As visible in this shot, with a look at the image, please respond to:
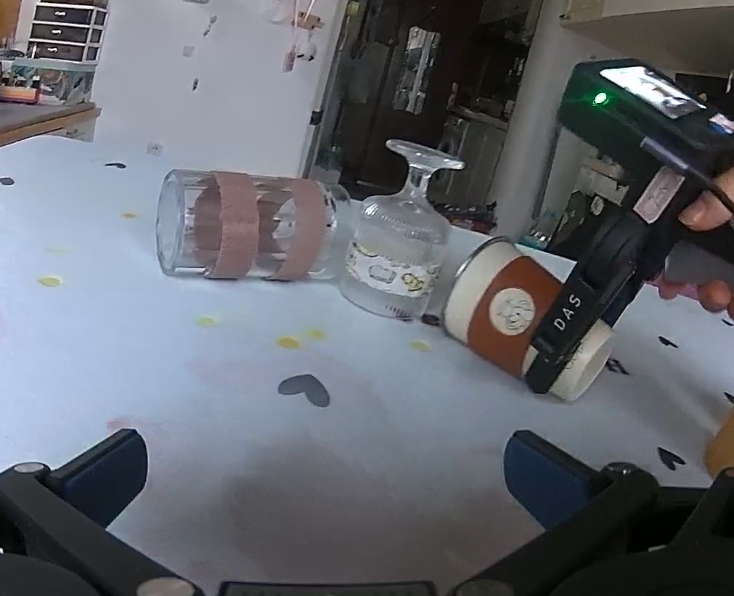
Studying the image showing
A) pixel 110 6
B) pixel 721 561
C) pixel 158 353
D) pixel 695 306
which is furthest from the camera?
pixel 110 6

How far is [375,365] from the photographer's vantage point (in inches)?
12.98

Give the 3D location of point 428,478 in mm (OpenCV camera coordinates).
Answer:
(30, 85, 245)

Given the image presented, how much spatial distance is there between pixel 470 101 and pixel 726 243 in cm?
441.1

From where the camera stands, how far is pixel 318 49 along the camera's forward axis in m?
2.319

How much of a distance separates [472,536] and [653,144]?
0.649 feet

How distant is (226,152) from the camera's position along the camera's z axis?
2.482 metres

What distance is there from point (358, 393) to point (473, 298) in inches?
4.35

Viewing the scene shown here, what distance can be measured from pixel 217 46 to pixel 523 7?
2016mm

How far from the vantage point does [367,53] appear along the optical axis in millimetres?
4084

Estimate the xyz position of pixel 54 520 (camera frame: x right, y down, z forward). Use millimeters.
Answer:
(-48, 35, 69)

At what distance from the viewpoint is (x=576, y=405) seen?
0.353m

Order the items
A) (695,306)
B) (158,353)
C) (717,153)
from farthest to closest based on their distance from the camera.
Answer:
(695,306), (158,353), (717,153)

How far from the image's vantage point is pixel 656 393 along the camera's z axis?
16.18 inches

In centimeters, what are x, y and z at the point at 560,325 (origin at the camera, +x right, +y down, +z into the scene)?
(10.0, 1.4, 26.8)

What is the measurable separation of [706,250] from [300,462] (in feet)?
0.740

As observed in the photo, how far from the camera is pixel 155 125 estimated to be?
2.386 metres

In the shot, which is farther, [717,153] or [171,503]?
[717,153]

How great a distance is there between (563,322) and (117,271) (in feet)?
0.936

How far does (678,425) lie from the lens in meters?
0.367

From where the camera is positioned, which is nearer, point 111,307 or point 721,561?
point 721,561

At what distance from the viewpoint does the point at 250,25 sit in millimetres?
2251

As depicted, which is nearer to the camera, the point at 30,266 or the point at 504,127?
the point at 30,266
